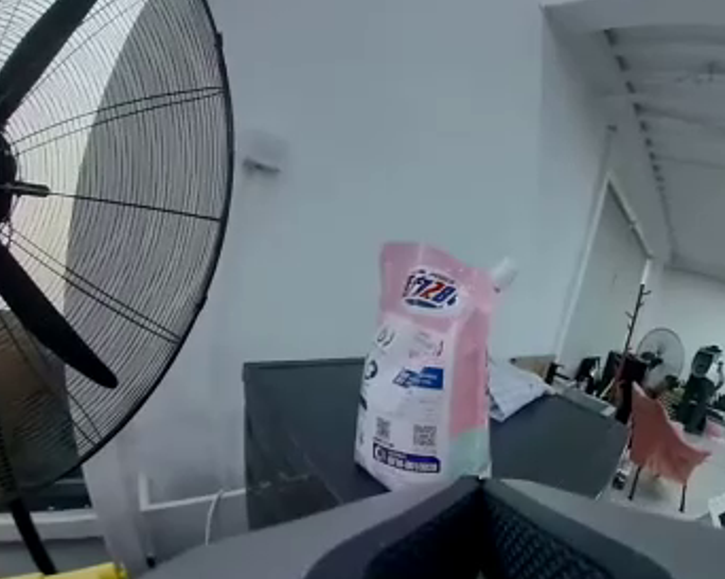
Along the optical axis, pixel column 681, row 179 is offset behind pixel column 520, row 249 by 0.58 m.
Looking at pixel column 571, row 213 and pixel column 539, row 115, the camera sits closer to pixel column 539, row 115.
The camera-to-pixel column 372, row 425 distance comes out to 0.29 m.
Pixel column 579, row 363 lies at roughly 2.84 m from the camera.
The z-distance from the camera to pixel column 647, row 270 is 3.72 m.
